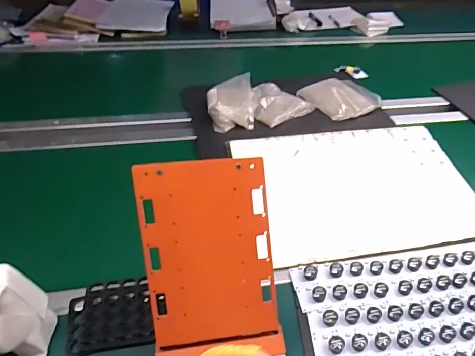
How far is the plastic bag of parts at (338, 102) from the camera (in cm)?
104.3
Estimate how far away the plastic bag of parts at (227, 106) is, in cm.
96.1
